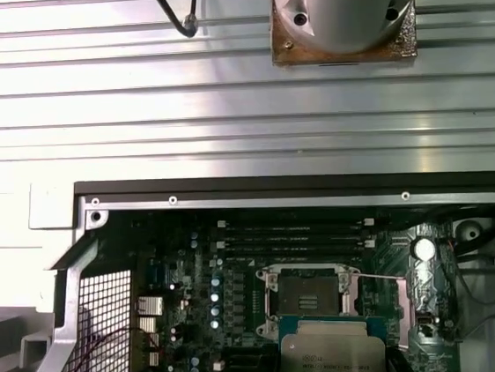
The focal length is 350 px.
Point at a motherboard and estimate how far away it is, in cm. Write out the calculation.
Pixel: (225, 276)
Edge pixels: (136, 300), (455, 300)
Span in the image = 455 - 136 = 319 px
Physical span: about 30.5 cm
Depth = focal length * physical span / span in the image = 350 * 30.5 / 319 = 33.5 cm
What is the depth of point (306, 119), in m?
0.384
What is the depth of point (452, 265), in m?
0.339
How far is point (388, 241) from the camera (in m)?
0.343
